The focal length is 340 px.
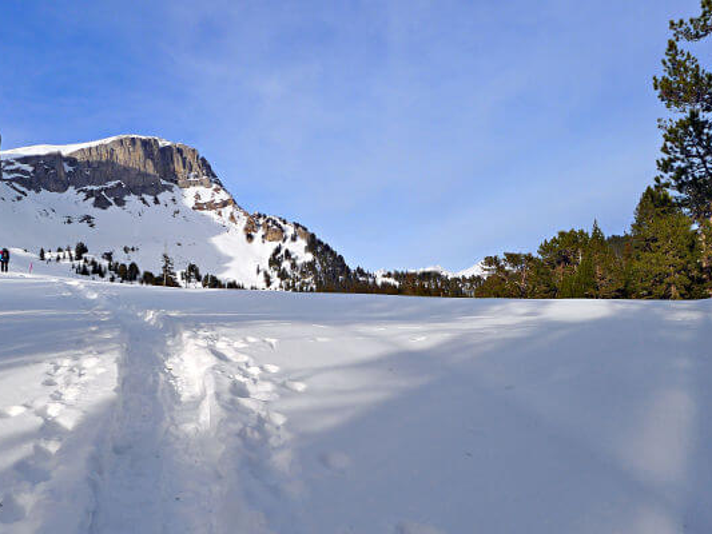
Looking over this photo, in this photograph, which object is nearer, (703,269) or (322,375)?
(322,375)

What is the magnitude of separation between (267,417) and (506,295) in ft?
125

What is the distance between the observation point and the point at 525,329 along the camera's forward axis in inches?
230

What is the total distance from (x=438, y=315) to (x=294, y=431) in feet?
19.8

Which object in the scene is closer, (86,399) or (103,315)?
(86,399)

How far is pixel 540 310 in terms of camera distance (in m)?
7.96

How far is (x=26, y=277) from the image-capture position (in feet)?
68.4

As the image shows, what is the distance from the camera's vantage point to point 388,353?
193 inches

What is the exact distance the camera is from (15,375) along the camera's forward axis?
3.51m

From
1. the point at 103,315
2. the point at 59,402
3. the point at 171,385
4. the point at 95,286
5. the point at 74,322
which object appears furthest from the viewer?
the point at 95,286

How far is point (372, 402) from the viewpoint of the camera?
336 cm

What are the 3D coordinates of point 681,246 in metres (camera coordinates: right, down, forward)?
(22.39, -1.44, 23.80)

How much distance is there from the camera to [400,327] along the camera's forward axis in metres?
6.80

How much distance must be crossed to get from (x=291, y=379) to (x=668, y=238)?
101 feet

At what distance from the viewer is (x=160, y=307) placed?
33.7 ft

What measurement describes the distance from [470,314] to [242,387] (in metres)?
6.05

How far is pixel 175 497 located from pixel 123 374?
8.55ft

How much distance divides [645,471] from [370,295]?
441 inches

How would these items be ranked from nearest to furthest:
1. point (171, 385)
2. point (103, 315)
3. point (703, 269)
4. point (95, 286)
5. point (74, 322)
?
1. point (171, 385)
2. point (74, 322)
3. point (103, 315)
4. point (95, 286)
5. point (703, 269)

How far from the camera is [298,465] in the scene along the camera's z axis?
2439mm

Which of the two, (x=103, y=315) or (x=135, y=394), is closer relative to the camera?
(x=135, y=394)

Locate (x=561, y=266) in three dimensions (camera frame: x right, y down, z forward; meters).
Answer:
(20.75, -0.10, 34.81)

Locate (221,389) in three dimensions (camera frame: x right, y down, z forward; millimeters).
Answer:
(-1438, 1302, 3658)
